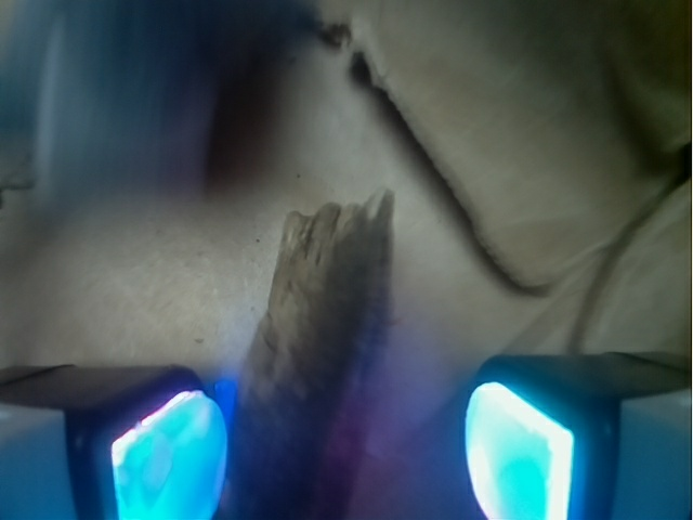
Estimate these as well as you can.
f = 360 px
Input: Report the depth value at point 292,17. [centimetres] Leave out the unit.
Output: 8.3
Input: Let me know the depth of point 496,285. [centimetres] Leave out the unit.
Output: 8.3
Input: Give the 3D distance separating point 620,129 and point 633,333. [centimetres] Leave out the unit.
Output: 5.1
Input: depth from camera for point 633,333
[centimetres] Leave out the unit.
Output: 8.0
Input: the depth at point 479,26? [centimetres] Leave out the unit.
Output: 8.6
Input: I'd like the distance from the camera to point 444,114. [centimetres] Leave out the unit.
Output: 8.5
